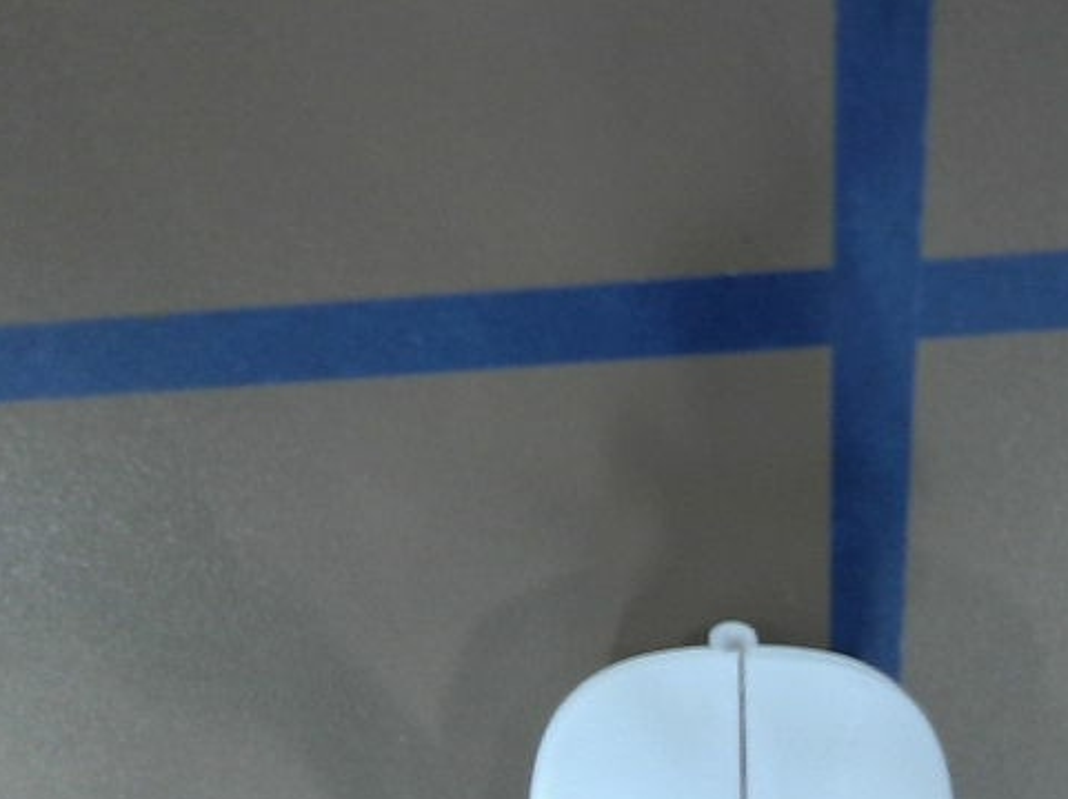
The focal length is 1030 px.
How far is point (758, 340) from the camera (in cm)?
13.3
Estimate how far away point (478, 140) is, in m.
0.125
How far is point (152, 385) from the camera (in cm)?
13.5
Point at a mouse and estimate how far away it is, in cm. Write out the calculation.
Location: (738, 775)
Edge pixels: (534, 770), (946, 770)
Size in the image = 946 - 534 = 412 px
Actual size ≈ 5.6 cm
Depth = focal length · actual size / size in the image = 1030 · 5.6 / 412 = 14.0 cm
